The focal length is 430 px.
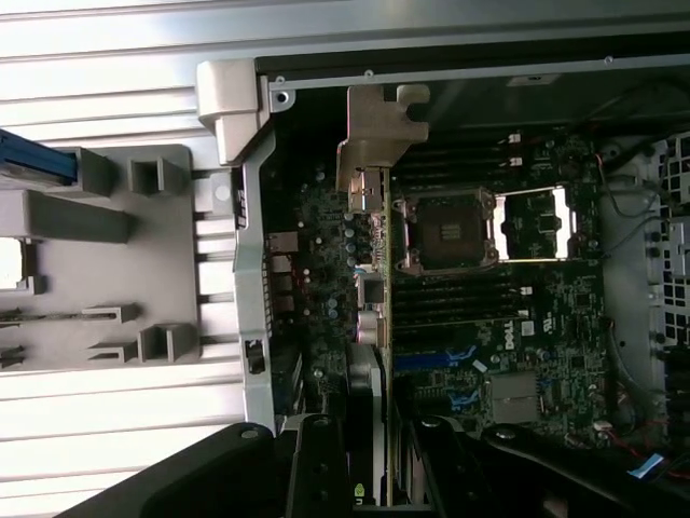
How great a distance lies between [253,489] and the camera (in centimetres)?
9.6

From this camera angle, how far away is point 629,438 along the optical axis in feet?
1.301

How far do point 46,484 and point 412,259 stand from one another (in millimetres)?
416

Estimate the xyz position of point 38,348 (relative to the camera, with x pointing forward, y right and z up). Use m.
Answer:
(0.399, -0.290, -0.079)

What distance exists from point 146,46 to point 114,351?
0.286 metres

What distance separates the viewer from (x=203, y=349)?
0.407 m

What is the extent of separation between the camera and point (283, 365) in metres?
0.300

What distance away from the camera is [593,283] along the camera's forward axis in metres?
0.396

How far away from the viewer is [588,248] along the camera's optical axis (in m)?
0.393

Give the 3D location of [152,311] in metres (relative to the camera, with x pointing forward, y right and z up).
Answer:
(0.401, -0.182, -0.045)

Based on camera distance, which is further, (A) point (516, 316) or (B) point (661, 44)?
(A) point (516, 316)

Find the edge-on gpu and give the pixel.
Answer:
(377, 141)

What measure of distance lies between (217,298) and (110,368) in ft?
0.409

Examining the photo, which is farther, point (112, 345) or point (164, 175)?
point (112, 345)

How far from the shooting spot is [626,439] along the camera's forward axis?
396mm

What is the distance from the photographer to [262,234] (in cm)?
25.4

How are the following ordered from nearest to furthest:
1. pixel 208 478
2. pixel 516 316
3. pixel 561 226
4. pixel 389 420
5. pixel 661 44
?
pixel 208 478, pixel 389 420, pixel 661 44, pixel 561 226, pixel 516 316

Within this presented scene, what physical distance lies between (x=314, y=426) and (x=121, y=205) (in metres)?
0.368
